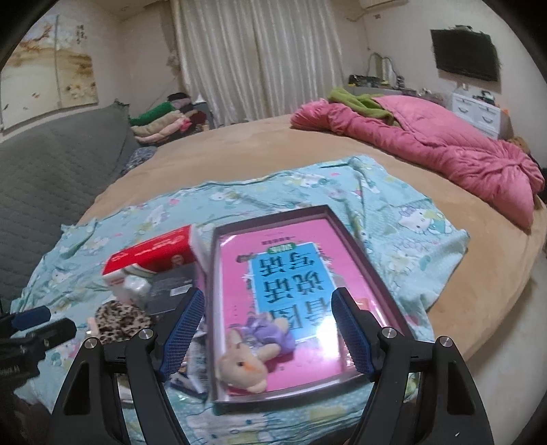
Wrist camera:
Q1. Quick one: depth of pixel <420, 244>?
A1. Roughly 30.8 cm from the viewpoint.

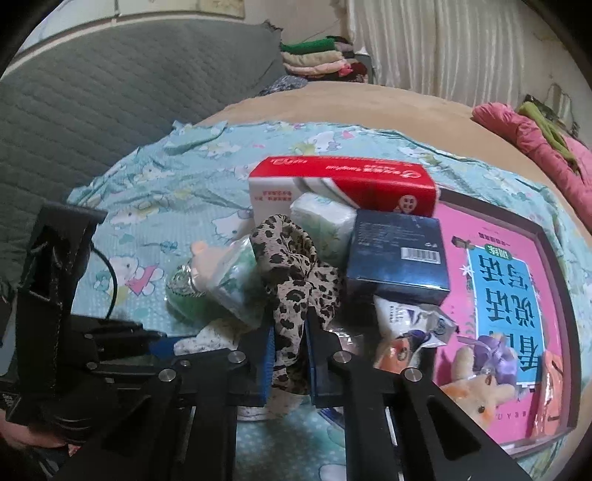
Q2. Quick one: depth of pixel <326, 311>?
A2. Roughly 14.4 cm from the viewpoint.

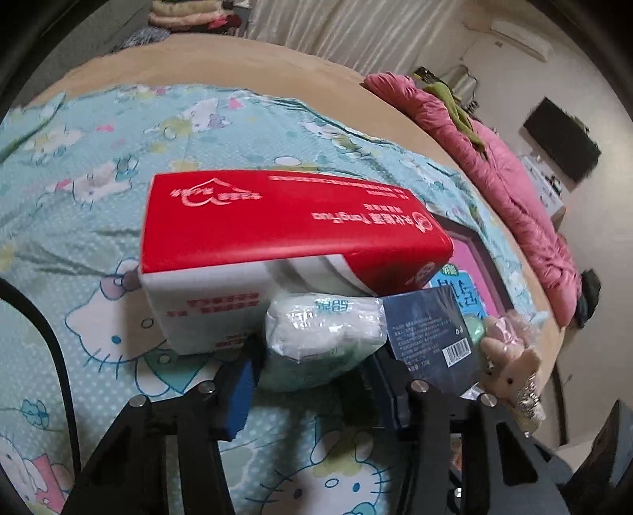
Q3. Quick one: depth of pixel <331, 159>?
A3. Roughly 31.6 cm from the viewpoint.

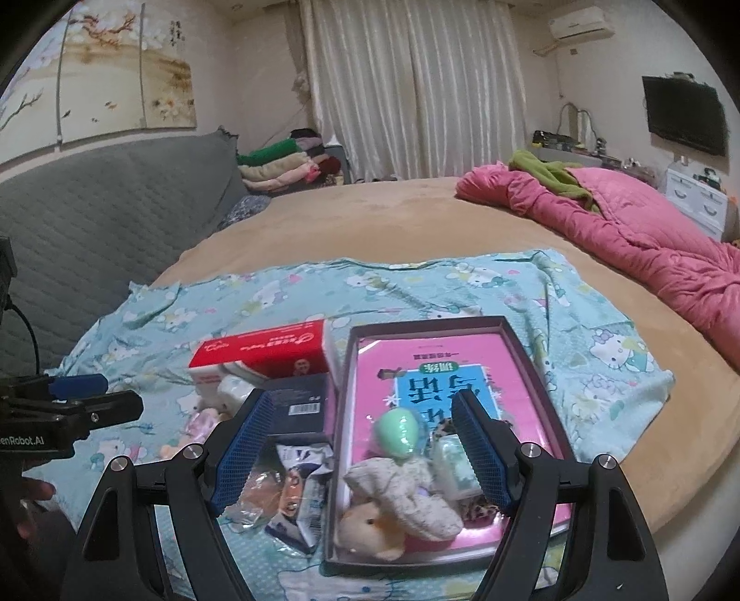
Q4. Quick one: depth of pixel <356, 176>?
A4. Roughly 261.1 cm from the viewpoint.

